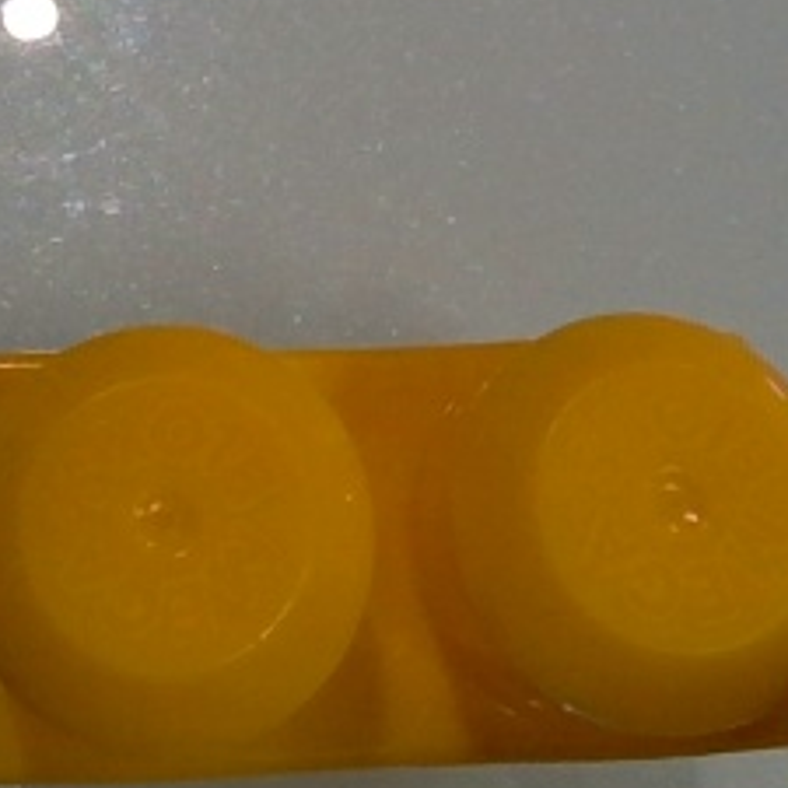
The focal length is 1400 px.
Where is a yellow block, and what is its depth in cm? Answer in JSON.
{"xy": [572, 544], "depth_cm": 8.3}
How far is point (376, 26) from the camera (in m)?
0.17
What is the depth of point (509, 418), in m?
0.09
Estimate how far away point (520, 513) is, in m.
0.08
